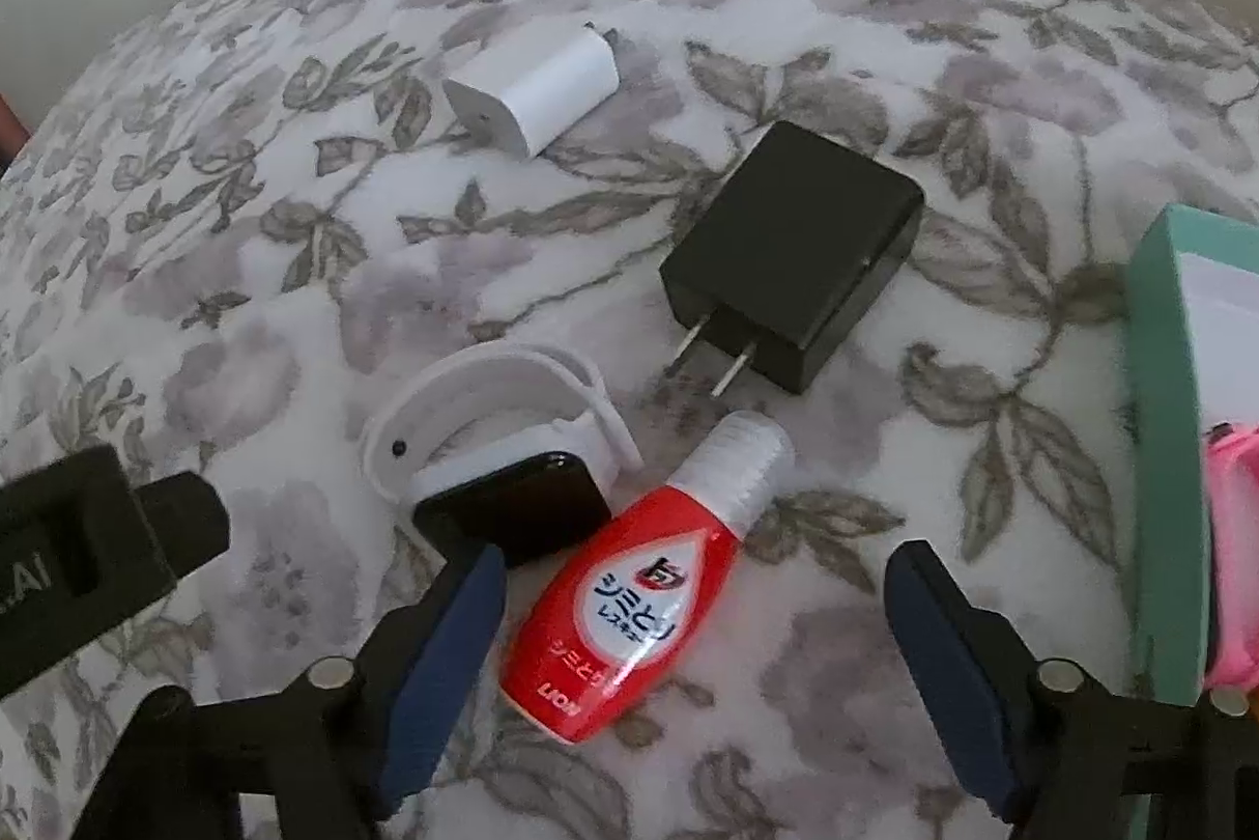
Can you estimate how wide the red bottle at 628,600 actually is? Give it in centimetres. 2.5 centimetres.
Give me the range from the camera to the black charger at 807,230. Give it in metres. 0.132 metres.
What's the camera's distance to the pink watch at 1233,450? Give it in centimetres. 10.5 centimetres.
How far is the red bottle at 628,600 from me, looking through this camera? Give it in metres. 0.108 metres.
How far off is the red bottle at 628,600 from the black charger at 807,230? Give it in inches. 3.3 inches.
